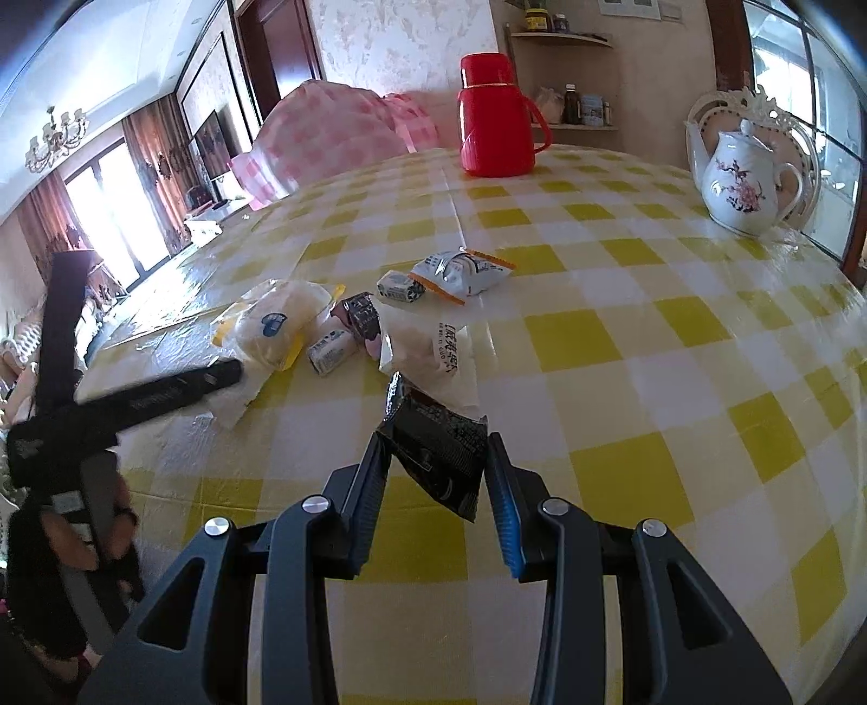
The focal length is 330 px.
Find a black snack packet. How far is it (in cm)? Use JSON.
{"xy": [434, 450], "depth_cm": 10.8}
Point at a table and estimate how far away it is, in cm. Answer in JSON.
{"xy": [651, 337], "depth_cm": 20.1}
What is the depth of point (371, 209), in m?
0.477
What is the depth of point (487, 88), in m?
0.412
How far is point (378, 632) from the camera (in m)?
0.106
